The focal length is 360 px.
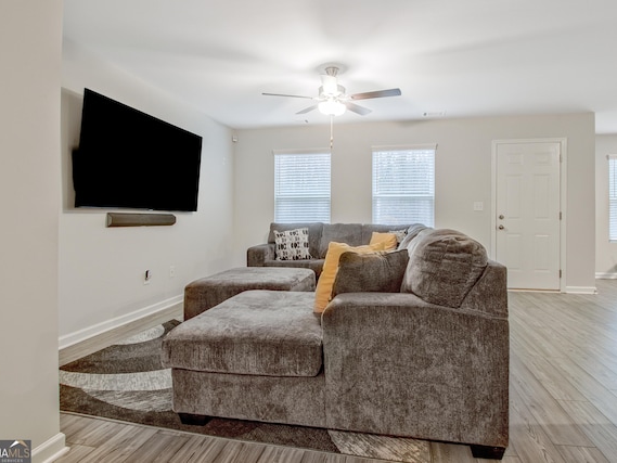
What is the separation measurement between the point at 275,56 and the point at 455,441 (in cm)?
299

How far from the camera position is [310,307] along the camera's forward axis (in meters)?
2.08

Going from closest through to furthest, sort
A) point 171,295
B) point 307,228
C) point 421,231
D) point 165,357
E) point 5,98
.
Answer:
point 5,98
point 165,357
point 421,231
point 171,295
point 307,228

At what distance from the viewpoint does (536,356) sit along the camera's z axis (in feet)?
8.58

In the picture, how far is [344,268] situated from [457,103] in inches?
139

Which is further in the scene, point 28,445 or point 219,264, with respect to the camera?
point 219,264

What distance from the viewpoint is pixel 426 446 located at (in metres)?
1.55

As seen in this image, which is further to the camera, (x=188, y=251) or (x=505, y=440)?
(x=188, y=251)

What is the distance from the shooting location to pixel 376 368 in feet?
5.00

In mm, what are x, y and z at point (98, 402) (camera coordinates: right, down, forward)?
(-1115, 908, 1932)

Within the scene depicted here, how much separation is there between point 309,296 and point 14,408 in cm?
151

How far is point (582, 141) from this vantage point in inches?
188

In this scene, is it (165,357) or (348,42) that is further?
(348,42)

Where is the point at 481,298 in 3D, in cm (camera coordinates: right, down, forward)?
(69, 27, 145)

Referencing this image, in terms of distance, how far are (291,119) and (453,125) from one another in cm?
228

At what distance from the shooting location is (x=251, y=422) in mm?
1736

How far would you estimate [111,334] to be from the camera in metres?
3.11

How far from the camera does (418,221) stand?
527 centimetres

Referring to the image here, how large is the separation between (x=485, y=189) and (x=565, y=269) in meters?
1.48

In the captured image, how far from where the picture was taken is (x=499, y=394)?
4.73 feet

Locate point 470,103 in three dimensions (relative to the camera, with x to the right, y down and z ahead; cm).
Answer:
(195, -154, 438)

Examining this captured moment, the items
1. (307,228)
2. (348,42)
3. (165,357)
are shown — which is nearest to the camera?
(165,357)

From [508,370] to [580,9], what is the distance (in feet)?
8.01
